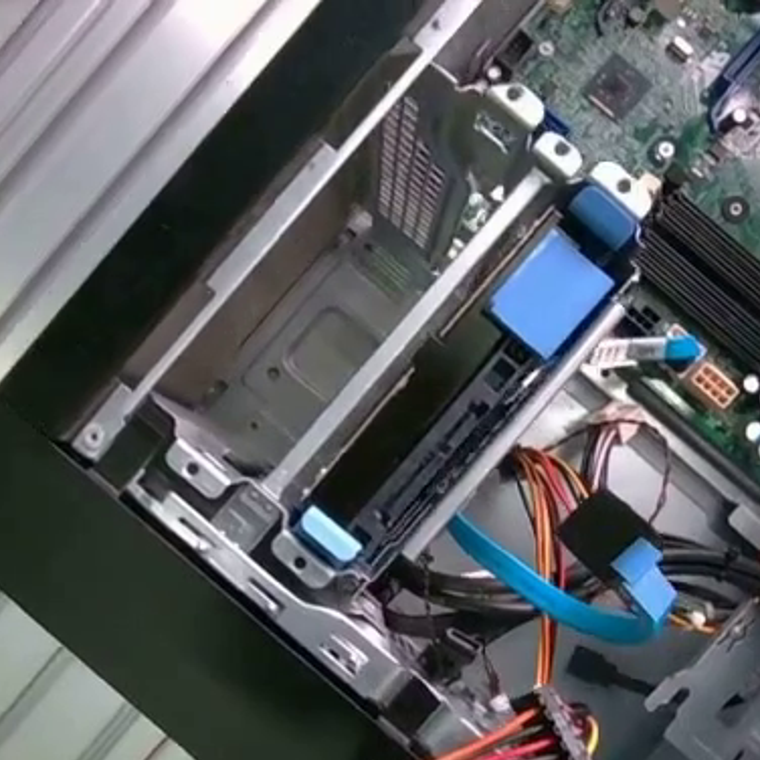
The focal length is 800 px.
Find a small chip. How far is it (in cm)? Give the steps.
Pixel: (619, 85)
Opposite edges: (601, 108), (634, 67)
Size in pixels = sqrt((634 - 601)^2 + (108 - 67)^2) = 53 px
Physical size ≈ 2.2 cm
Depth = focal length * physical size / size in pixels = 800 * 2.2 / 53 = 33.2 cm
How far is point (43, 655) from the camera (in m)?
0.367
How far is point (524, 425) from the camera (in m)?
0.211
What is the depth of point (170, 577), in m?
0.188
